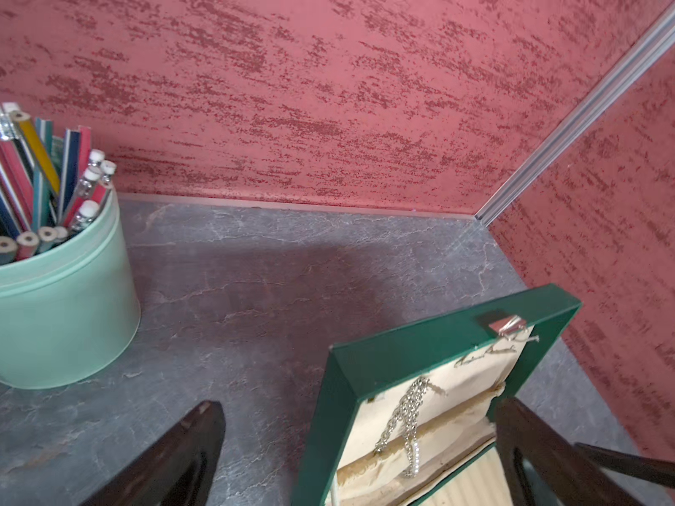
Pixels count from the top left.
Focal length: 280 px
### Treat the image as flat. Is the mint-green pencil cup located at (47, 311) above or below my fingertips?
Above.

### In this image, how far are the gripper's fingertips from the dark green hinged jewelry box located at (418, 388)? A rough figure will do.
119 mm.

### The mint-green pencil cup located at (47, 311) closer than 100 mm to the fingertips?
No.

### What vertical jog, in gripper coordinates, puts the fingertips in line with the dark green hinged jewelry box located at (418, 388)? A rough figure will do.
Down 82 mm.

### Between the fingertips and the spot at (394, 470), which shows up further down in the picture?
The spot at (394, 470).

